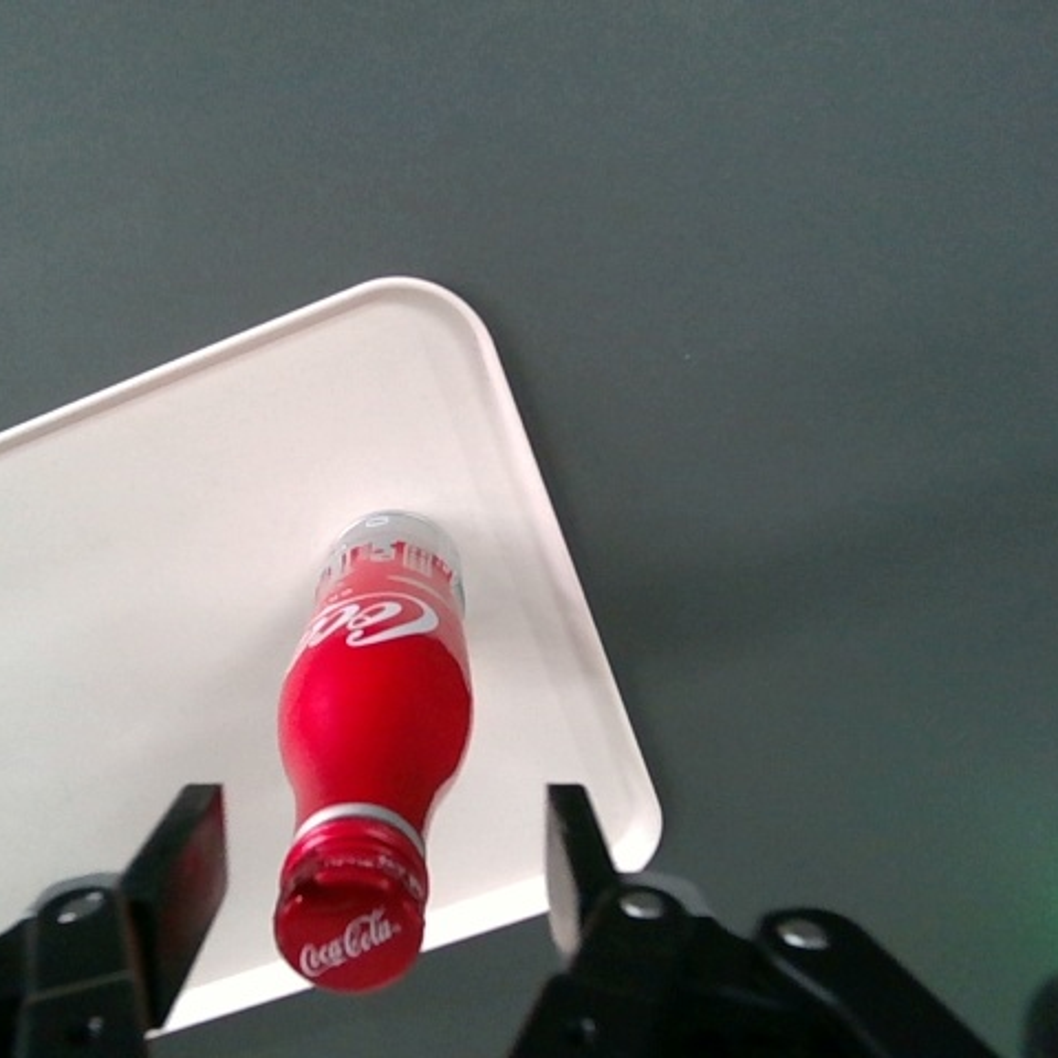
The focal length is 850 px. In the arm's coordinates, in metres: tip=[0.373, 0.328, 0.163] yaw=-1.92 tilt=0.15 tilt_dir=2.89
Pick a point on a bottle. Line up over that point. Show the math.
Bottle: at (371, 717)
Going straight down, the gripper lands at: (373, 822)
Error right in the picture ≈ -0.001 m
Error up in the picture ≈ 0.005 m
Picture right, in the arm's axes = (cos(yaw), sin(yaw)) = (cos(-1.92), sin(-1.92)) = (-0.342, -0.940)
Picture up, in the arm's axes = (-sin(yaw), cos(yaw)) = (0.940, -0.342)
Move = error right × picture right + error up × picture up = -0.001 × (-0.342, -0.940) + 0.005 × (0.940, -0.342) = (0.005, -0.001) m
Target = tip + move = (0.373, 0.328) + (0.005, -0.001) = (0.378, 0.327) m
Distance to move = √(0.005² + (-0.001)²) = 0.005 m
Lined up to begin with (within 0.02 m)? 0.005 < 0.02, so yes
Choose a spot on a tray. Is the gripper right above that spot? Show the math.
Tray: at (45, 638)
Going straight down, the gripper lands at: (373, 822)
Error right in the picture ≈ -0.139 m
Error up in the picture ≈ -0.036 m, ignoring height (the point only appears above the landing spot because of the viewpoint)
Picture right, in the arm's axes = (cos(yaw), sin(yaw)) = (cos(-1.92), sin(-1.92)) = (-0.342, -0.940)
Picture up, in the arm's axes = (-sin(yaw), cos(yaw)) = (0.940, -0.342)
Move = error right × picture right + error up × picture up = -0.139 × (-0.342, -0.940) + (-0.036) × (0.940, -0.342) = (0.014, 0.143) m
Target = tip + move = (0.373, 0.328) + (0.014, 0.143) = (0.387, 0.471) m
Distance to move = √(0.014² + 0.143²) = 0.144 m
Lined up (within 0.02 m)? 0.144 ≥ 0.02, so no
